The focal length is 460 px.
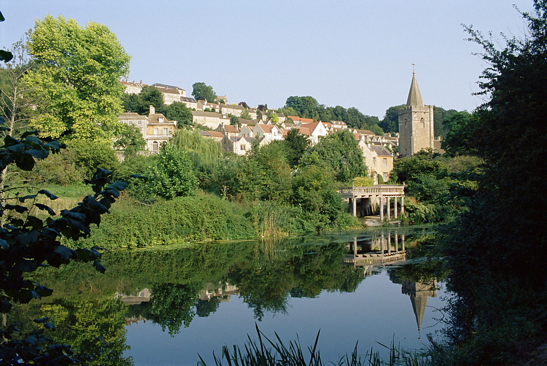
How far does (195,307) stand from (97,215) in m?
9.91

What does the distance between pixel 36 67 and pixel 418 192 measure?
3155cm

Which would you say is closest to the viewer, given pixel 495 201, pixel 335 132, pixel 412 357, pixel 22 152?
pixel 22 152

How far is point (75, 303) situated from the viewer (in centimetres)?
1277

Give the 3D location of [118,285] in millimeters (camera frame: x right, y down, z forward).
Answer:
(-5069, 3355, 15109)

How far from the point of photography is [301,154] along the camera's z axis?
46.0m

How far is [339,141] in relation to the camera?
4112 cm

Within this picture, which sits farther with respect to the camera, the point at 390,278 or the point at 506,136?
the point at 390,278

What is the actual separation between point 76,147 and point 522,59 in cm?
2657

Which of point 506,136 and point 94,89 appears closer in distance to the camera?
point 506,136

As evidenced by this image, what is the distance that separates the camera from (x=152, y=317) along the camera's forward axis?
11742 millimetres

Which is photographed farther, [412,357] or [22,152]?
[412,357]

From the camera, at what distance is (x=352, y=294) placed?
13.9 meters

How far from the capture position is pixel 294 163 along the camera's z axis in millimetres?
46562

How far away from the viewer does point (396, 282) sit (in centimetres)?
1513

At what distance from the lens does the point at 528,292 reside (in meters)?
8.20

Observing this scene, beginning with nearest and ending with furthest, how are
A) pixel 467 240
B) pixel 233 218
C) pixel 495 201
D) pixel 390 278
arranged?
pixel 495 201
pixel 467 240
pixel 390 278
pixel 233 218

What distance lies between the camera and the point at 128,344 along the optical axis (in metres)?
9.72

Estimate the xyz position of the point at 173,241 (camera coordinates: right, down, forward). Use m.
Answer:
(-5.15, 3.02, 23.77)

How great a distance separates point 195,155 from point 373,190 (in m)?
13.7

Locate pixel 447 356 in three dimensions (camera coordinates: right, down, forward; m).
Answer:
(2.62, 2.62, 6.94)

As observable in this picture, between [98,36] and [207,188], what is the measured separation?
13849mm

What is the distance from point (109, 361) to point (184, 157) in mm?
19164
